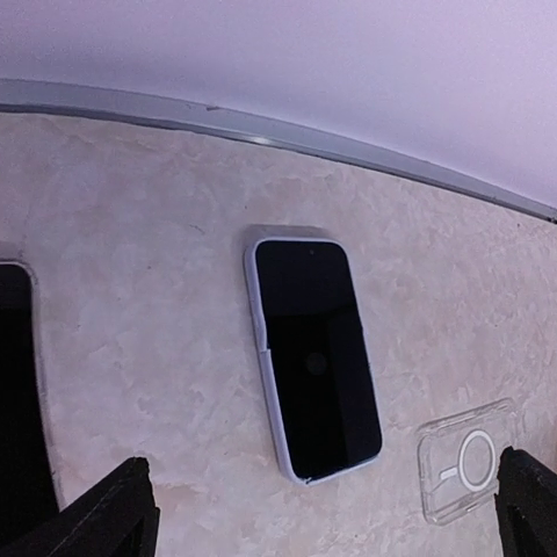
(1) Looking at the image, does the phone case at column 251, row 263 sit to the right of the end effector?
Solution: no
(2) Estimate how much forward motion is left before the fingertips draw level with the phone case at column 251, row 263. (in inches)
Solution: About 6.2 in along the axis.
